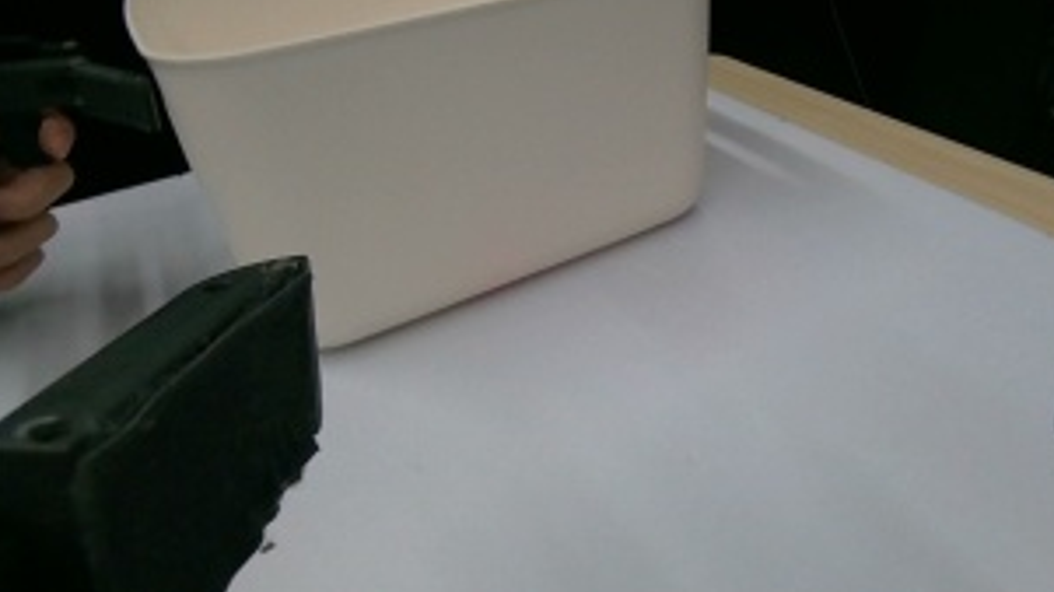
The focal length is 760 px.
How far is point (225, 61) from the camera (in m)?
0.266
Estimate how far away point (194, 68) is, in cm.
26.4
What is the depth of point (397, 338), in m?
0.362
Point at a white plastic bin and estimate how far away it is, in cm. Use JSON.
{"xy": [435, 82], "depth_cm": 31.0}
